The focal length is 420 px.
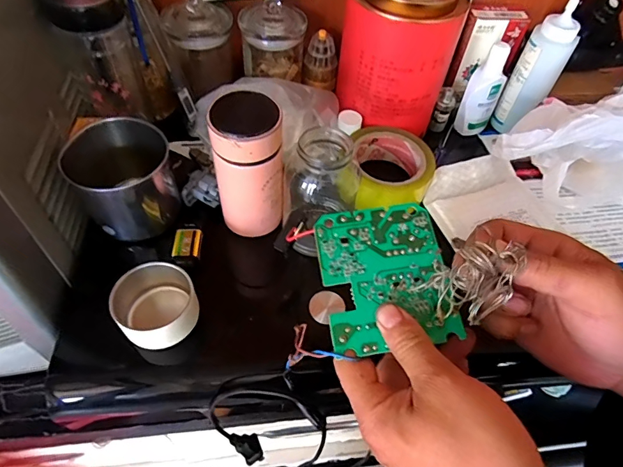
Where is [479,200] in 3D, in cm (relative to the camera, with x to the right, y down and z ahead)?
(19.2, -3.8, 47.9)

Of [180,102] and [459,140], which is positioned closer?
[180,102]

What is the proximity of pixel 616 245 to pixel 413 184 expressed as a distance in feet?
0.792

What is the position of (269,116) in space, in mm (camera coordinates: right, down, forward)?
(-35, -101, 366)

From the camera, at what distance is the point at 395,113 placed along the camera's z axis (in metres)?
0.489

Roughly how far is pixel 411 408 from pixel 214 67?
0.444 meters

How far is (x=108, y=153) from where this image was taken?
0.431 meters

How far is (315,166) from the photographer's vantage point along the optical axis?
35.6cm

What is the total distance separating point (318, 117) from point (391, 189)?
0.389 ft

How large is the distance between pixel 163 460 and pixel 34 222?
1.307ft

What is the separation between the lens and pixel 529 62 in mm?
489

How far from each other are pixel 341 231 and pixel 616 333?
171 mm

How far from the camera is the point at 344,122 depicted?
1.619ft

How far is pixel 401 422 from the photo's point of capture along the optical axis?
216 mm

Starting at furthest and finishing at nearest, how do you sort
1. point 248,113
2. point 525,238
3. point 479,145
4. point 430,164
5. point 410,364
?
1. point 479,145
2. point 430,164
3. point 248,113
4. point 525,238
5. point 410,364

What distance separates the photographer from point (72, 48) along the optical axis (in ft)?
1.357

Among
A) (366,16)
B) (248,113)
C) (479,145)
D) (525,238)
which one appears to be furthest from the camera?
(479,145)

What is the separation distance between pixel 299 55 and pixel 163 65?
0.529ft

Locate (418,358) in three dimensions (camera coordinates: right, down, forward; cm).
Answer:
(5.9, 6.9, 23.2)

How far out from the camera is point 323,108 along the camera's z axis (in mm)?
495

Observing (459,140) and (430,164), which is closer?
(430,164)

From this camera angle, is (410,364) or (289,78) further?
(289,78)

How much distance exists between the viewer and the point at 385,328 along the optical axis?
0.840ft
